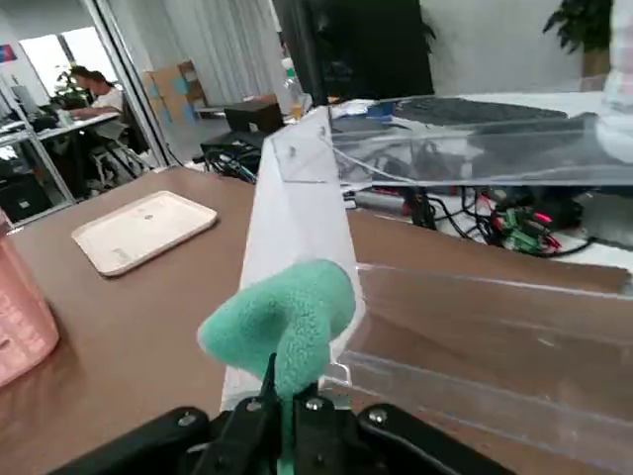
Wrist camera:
which of the side wall @ (298, 228) and the surface at (559, 330) does the camera see from farther away -> The surface at (559, 330)
How much more depth does the surface at (345, 387) have than the surface at (184, 458) in m? -> Approx. 0.241 m
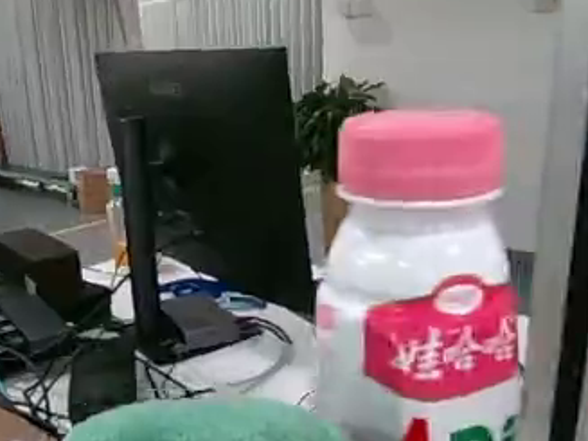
which of the surface at (96, 431) and the surface at (259, 56) does the camera see from farther away -> The surface at (259, 56)
How much more depth does the surface at (225, 391) have than the surface at (576, 402) in m? -> Approx. 0.597 m
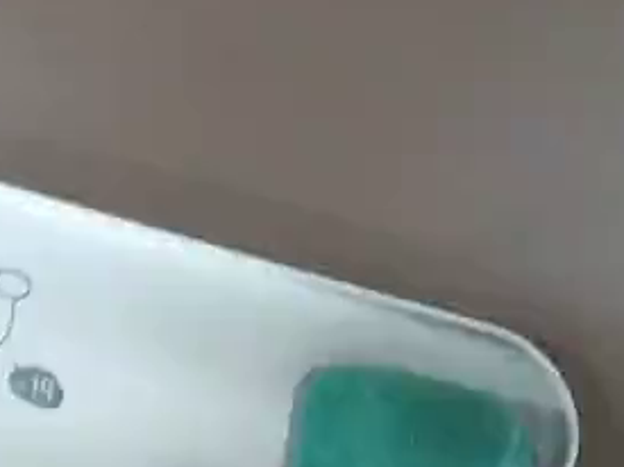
which of the surface at (146, 139) and the surface at (520, 452) does the camera see from farther away -> The surface at (146, 139)
